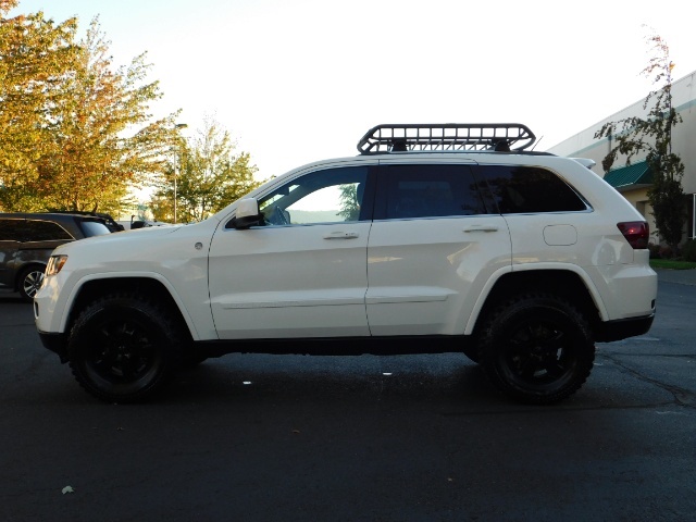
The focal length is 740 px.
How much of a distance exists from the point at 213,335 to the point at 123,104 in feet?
91.4

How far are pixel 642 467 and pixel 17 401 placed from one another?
4693mm

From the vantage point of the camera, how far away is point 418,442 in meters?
4.81

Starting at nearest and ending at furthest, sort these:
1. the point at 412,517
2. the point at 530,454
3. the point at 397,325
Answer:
the point at 412,517 → the point at 530,454 → the point at 397,325

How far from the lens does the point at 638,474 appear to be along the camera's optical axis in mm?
4137

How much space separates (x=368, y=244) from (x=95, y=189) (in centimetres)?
2644

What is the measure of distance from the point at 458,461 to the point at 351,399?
1.77 metres

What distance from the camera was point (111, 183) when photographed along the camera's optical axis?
30750 mm

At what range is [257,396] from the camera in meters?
6.19

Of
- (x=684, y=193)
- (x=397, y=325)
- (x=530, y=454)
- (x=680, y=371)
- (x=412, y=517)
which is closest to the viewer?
(x=412, y=517)

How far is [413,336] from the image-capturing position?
574 cm

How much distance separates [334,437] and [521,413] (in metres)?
1.51

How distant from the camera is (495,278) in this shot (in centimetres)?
563

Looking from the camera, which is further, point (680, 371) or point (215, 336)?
point (680, 371)

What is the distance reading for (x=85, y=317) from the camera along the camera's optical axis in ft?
19.1

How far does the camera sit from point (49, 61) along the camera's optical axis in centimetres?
2234

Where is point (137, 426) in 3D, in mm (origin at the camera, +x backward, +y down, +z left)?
(-5250, 1174, 1490)

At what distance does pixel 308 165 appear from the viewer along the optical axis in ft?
19.8

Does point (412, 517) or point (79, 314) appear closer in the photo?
point (412, 517)

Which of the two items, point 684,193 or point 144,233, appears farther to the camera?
point 684,193

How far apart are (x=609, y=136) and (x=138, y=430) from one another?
39.0 m

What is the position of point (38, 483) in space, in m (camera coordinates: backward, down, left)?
(-4.07, 1.22, 1.70)

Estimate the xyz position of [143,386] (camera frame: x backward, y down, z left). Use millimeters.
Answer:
(-5836, 989, 1614)
